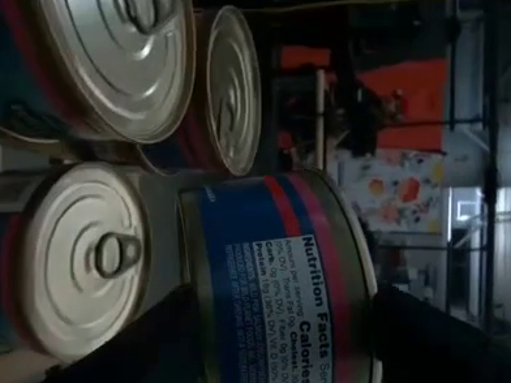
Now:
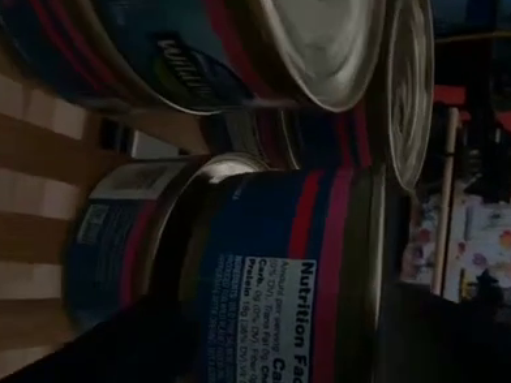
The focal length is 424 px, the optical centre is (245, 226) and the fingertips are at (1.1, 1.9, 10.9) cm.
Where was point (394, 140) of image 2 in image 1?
[226, 138]
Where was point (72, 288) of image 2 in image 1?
out of view
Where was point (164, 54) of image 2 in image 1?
[17, 114]
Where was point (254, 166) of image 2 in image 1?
[110, 171]
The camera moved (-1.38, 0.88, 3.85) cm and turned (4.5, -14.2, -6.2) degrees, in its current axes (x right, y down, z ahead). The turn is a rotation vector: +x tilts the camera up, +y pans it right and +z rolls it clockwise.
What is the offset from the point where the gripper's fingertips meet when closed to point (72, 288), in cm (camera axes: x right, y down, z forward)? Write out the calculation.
In image 1: out of view, so can't triangulate
Estimated depth ≈ 13.6 cm
Right of the camera = (x - centre x) × depth / focal length = (72 - 245) × 13.6 / 424 = -5.5 cm
Down from the camera = (y - centre y) × depth / focal length = (288 - 226) × 13.6 / 424 = 2.0 cm
Offset = (right, down, depth) - fingertips = (-5.5, 2.0, 13.6) - (1.1, 1.9, 10.9) = (-6.6, 0.1, 2.7) cm
Between the fingers? no
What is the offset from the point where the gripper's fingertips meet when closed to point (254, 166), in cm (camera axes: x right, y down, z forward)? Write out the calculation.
In image 1: (110, 171)
Lens distortion: small
With the camera's turn undone = (110, 171) rotated by (-4.5, 14.2, 6.2) degrees = (224, 198)
Shift in y = 198 - 166 = 32 px
Pixels from centre = 198 - 226 = -28 px
Depth = (focal length × move down - pixels from centre × move ahead) / shift = (424 × 0.88 - (-28) × 3.85) / 32 = (373.12 - (-107.8)) / 32 = 480.92 / 32 = 15.0 cm
Right of the camera = (x - centre x) × depth / focal length = (254 - 245) × 15.0 / 424 = 0.3 cm
Down from the camera = (y - centre y) × depth / focal length = (166 - 226) × 15.0 / 424 = -2.1 cm
Offset = (right, down, depth) - fingertips = (0.3, -2.1, 15.0) - (1.1, 1.9, 10.9) = (-0.8, -4.0, 4.1) cm
Between the fingers? no
